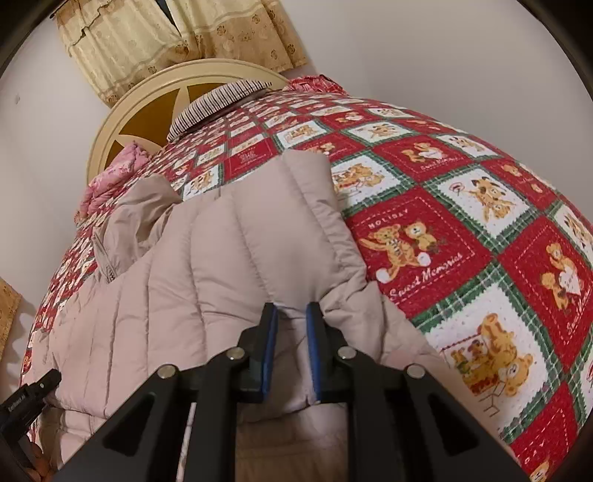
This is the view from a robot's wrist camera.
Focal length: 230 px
farther one between the point at 280,251 and the point at 425,185 - The point at 425,185.
farther one between the point at 381,301 and the point at 210,172 - The point at 210,172.
farther one between the point at 439,140 and the point at 465,202 - The point at 439,140.
